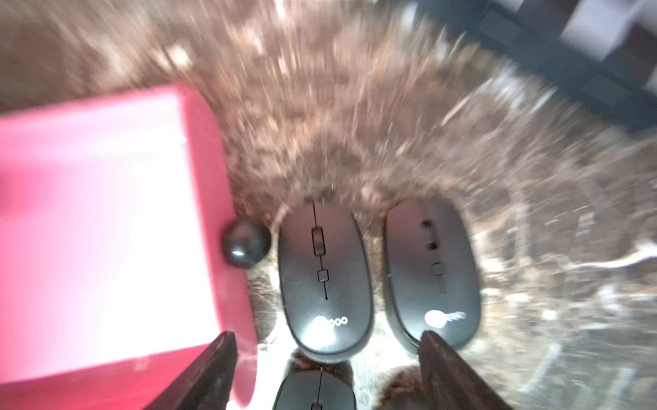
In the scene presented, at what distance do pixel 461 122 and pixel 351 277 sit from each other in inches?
4.99

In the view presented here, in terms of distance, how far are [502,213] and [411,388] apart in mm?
135

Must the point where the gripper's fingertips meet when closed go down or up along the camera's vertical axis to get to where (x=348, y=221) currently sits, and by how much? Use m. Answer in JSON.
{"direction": "up", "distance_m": 0.044}

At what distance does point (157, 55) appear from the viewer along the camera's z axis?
0.165 meters

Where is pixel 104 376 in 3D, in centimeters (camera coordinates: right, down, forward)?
(-14.9, 10.4, 15.5)

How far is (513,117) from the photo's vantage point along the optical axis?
0.162 m

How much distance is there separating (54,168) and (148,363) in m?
0.142

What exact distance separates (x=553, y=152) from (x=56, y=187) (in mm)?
348

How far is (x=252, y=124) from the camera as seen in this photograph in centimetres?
16.5

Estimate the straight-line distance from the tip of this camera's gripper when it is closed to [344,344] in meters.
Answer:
0.049

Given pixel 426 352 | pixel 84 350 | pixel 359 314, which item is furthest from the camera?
pixel 84 350

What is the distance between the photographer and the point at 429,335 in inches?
3.50

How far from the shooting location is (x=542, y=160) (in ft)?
0.532

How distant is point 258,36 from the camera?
0.537ft

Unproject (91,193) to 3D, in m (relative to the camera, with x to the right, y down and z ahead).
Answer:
(-0.163, -0.012, 0.160)

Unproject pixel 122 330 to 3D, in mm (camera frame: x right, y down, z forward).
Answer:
(-143, 79, 161)

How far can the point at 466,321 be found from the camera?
0.137 m

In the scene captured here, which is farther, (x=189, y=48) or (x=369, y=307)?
(x=189, y=48)

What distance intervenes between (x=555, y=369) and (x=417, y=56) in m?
0.231

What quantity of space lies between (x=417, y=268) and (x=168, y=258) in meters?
0.170

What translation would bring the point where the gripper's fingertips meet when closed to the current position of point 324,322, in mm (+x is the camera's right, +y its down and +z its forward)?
(-1, 11, 42)

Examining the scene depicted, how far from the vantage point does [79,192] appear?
16.0 centimetres

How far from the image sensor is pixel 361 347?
0.456 ft

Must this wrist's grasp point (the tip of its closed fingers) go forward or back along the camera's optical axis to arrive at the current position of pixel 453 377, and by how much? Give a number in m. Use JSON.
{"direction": "back", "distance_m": 0.025}

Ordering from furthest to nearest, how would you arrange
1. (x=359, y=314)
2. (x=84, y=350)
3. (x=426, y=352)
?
(x=84, y=350)
(x=359, y=314)
(x=426, y=352)

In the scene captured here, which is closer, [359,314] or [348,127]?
[359,314]
